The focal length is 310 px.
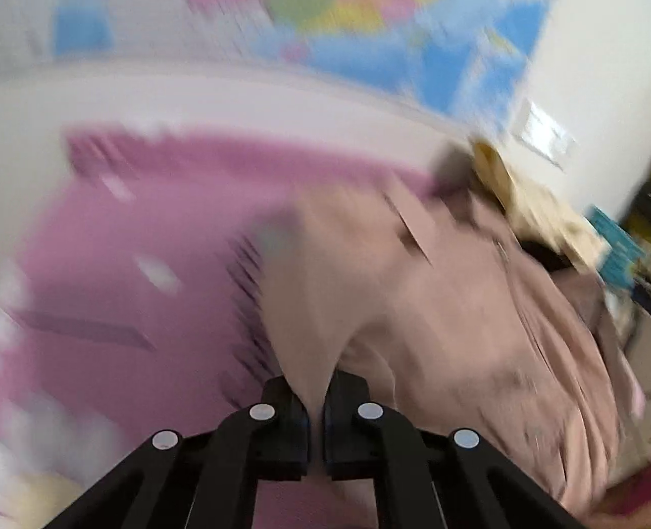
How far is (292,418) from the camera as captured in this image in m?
0.078

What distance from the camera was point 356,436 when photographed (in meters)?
0.072

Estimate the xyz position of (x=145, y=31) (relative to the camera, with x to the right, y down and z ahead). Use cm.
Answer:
(-22.2, -29.7, 25.7)

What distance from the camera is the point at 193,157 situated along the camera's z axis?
372 millimetres

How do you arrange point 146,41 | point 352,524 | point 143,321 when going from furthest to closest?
point 146,41 → point 143,321 → point 352,524

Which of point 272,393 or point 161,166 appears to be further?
point 161,166

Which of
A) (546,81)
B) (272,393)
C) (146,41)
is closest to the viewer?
(272,393)

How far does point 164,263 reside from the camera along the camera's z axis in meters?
0.216

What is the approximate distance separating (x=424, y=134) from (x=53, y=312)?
49.4cm

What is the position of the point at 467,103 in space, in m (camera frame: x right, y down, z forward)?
(0.224, -0.251, 0.400)

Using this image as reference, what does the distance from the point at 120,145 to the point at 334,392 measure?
429mm

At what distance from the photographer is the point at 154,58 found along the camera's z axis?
28.8cm

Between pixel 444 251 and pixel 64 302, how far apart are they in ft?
1.226

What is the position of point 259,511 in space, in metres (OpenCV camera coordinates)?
(-0.033, 0.129, 0.121)

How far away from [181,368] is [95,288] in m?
0.091

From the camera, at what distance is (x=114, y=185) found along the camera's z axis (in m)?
0.262

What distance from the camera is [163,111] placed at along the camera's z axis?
33.8 cm

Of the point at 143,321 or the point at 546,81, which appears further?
the point at 546,81

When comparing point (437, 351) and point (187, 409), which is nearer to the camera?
point (187, 409)

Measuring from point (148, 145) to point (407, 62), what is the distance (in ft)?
1.208

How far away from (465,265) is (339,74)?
28.9 centimetres

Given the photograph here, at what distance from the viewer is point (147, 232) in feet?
0.764

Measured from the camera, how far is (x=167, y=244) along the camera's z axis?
0.761 ft
